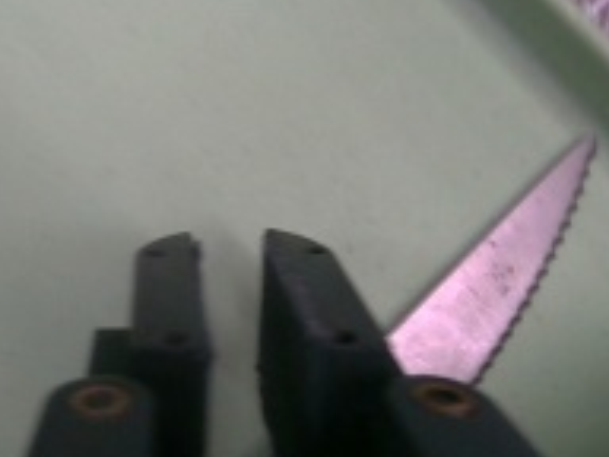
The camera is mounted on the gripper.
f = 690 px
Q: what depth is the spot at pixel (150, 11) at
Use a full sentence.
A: Along the camera's viewing axis, the spot at pixel (150, 11) is 12.9cm out.
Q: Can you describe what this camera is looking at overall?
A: Two dark gripper fingers reach in from the bottom of the view over a pale, plain surface. To the right is a pointed, pinkish metal blade with a toothed edge and some dark spots. A raised greenish-grey edge crosses the top right corner, and the picture is a bit blurry.
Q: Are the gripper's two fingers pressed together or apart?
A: The fingers are apart, with a visible gap between them.
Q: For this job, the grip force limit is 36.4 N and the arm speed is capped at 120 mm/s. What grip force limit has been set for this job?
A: The grip force limit is 36.4 N.
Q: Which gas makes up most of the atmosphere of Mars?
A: Carbon dioxide
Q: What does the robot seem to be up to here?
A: Possibly picking up a serrated blade
